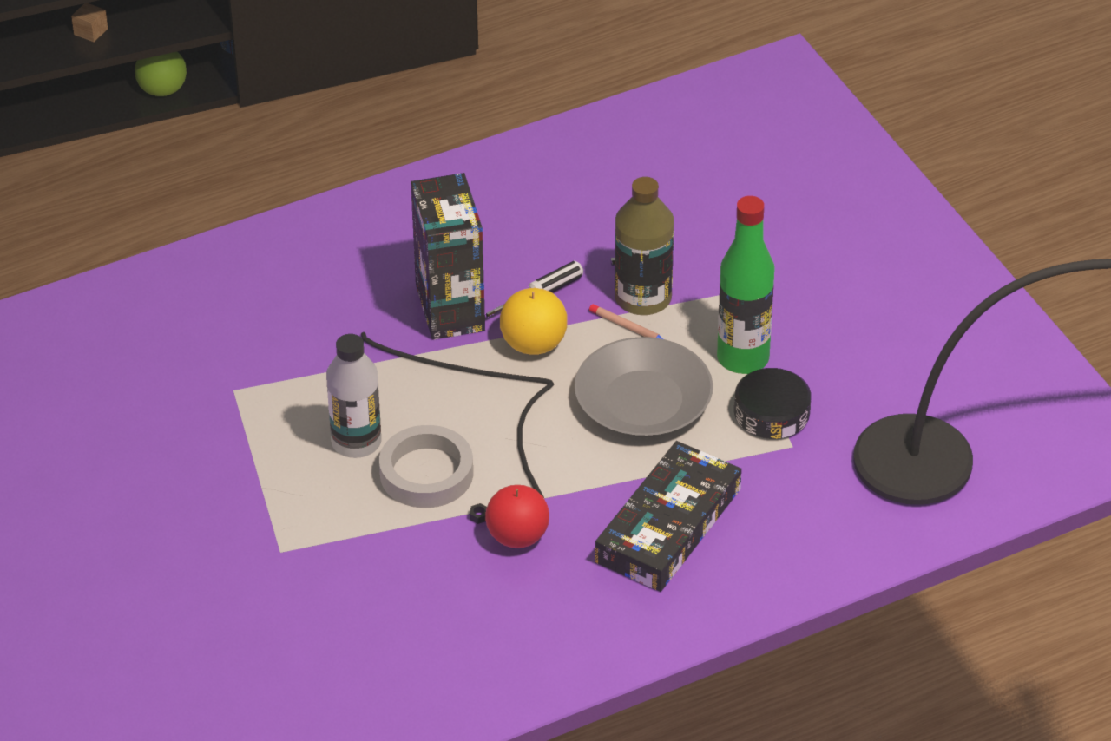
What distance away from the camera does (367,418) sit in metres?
3.625

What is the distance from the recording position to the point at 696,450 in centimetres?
361.8

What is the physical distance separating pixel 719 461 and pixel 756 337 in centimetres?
17.8

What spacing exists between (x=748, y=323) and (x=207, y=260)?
658 mm

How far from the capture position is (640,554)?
351.1 cm

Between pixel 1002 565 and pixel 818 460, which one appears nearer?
pixel 818 460

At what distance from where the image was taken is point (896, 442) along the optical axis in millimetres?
3650

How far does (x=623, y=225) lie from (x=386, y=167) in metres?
1.648

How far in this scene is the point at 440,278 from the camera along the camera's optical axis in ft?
12.226

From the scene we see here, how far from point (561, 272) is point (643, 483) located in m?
0.359

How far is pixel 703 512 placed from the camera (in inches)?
139.91

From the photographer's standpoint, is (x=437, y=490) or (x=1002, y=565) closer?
(x=437, y=490)

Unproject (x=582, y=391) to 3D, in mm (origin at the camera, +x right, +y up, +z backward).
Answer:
(31, -24, -3705)

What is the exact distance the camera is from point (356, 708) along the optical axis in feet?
11.192

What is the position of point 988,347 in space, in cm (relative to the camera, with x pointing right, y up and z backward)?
(49.3, 2.6, -377.9)

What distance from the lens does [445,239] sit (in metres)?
3.687

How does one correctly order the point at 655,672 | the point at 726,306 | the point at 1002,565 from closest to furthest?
the point at 655,672
the point at 726,306
the point at 1002,565

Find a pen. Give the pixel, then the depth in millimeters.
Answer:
(623, 322), 3799 millimeters
